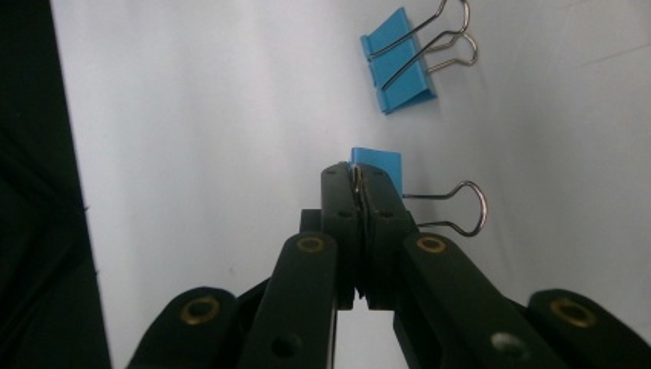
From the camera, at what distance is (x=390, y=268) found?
8.3 centimetres

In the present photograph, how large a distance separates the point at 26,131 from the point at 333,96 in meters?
0.272

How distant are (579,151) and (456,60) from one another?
7.2 cm

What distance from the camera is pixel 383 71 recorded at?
0.163m

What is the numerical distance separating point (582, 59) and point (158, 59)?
22.3 centimetres

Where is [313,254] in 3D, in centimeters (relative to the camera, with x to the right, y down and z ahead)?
(-0.2, 1.5, 7.2)

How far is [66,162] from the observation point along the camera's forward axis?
280 millimetres

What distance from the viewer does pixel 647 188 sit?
0.150m

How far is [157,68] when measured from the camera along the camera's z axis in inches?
7.53

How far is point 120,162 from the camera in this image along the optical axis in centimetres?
19.0

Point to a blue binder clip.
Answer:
(390,163)

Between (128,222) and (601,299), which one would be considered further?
(128,222)

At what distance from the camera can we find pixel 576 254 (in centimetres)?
15.2

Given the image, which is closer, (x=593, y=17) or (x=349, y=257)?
(x=349, y=257)

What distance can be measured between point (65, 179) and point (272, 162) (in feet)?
0.729

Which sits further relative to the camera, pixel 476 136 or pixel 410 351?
pixel 476 136

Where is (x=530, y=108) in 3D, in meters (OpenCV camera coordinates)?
(0.100, -0.037, 0.161)

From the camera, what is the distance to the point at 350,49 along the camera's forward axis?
17.6 cm
